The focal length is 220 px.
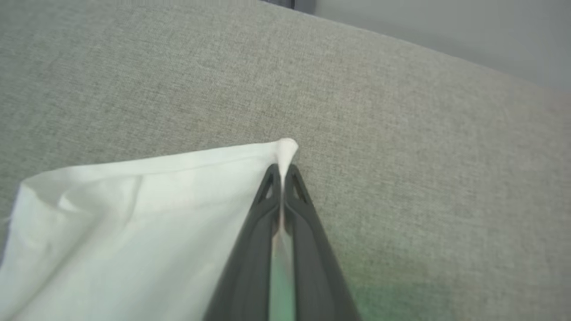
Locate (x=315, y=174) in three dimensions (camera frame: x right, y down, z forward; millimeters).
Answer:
(14, 8, 100)

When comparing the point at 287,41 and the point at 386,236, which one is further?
the point at 287,41

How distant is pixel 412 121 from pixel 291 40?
79 millimetres

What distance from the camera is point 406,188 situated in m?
0.102

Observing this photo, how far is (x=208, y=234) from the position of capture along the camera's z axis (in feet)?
0.301

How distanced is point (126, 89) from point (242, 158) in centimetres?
6.6

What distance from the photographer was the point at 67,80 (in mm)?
102

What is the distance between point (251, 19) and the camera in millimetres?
127

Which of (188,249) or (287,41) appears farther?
(287,41)

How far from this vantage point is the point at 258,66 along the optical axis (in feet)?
0.375

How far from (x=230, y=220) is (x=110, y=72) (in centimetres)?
9.4

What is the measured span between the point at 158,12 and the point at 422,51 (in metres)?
0.160

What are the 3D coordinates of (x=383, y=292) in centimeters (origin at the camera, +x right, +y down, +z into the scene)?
(4.2, 5.6, 9.0)

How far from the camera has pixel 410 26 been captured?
38.3cm

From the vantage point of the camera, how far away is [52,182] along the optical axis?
89 mm

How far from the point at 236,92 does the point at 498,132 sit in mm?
145

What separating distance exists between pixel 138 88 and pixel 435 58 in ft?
0.557

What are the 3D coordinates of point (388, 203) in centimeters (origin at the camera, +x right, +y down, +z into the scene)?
(4.8, 2.1, 9.9)

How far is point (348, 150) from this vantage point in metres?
0.104

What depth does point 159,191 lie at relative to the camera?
0.094 m

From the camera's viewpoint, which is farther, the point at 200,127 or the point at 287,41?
the point at 287,41
